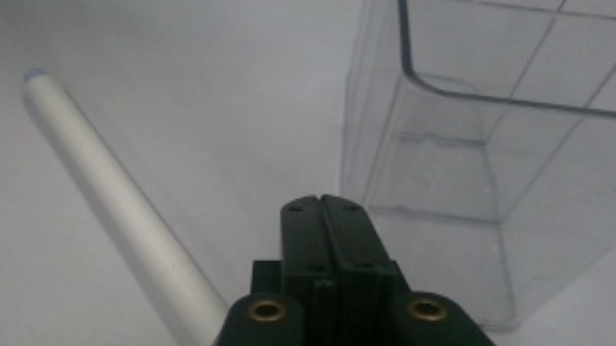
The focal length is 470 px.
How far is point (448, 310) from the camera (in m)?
0.068
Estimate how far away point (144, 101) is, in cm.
19.6
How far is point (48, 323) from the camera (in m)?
0.135
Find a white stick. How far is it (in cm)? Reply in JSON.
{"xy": [185, 291], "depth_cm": 13.1}
